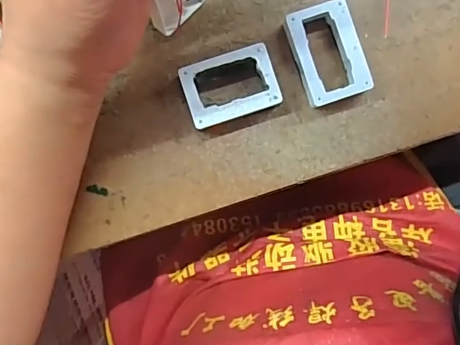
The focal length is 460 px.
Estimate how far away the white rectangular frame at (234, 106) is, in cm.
28.9
